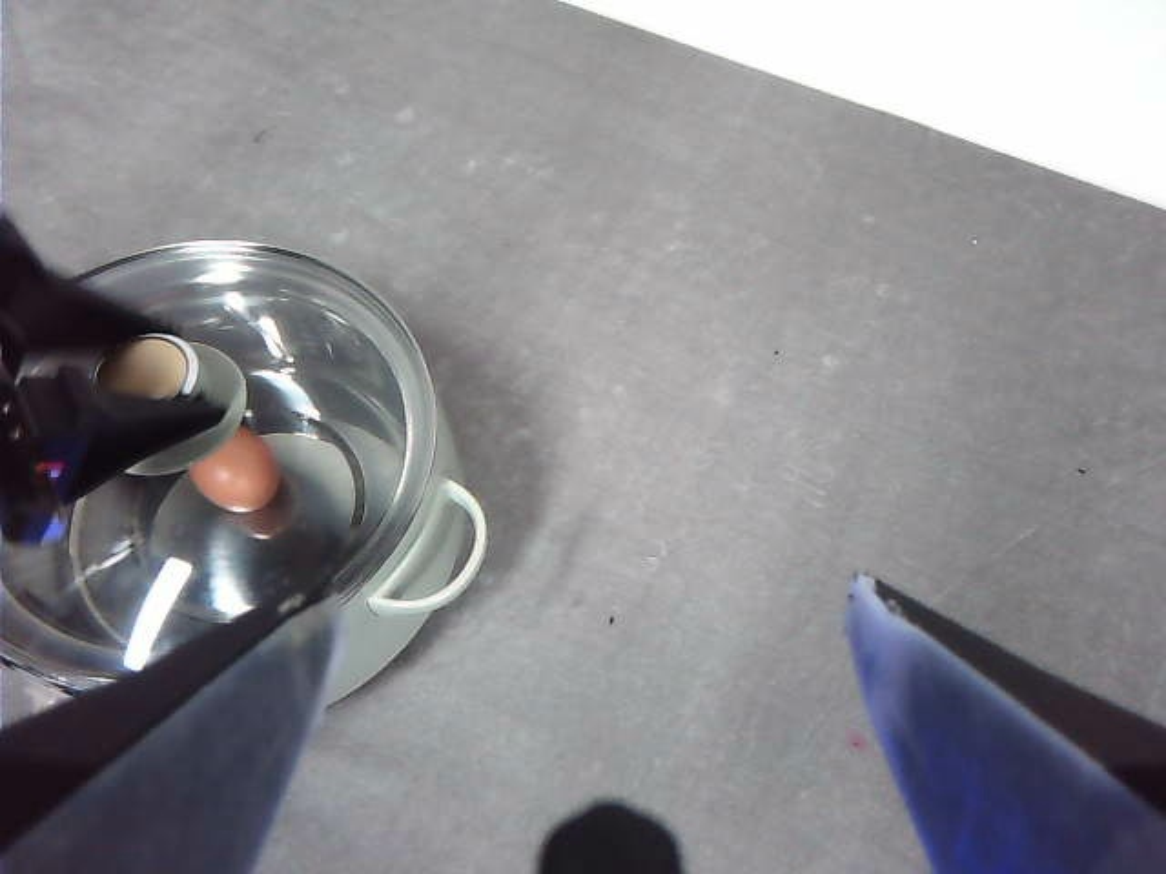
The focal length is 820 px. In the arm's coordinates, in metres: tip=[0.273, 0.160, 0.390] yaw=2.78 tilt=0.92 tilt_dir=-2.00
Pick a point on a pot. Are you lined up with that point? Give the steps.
Pot: pixel (410, 590)
Where the gripper would land if lowered straight down: (531, 835)
Offset right in the picture ≈ -0.067 m
Offset up in the picture ≈ 0.097 m
Picture right, in the arm's axes = (cos(yaw), sin(yaw)) = (cos(2.78), sin(2.78)) = (-0.935, 0.354)
Picture up, in the arm's axes = (-sin(yaw), cos(yaw)) = (-0.354, -0.935)
Move = offset right · picture right + offset up · picture up = -0.067 · (-0.935, 0.354) + 0.097 · (-0.354, -0.935) = (0.028, -0.114) m
New position = tip + move = (0.273, 0.160) + (0.028, -0.114) = (0.301, 0.046) m
Length of the move = √(0.028² + (-0.114)²) = 0.117 m
Lined up (within 0.02 m)? 0.117 ≥ 0.02, so no
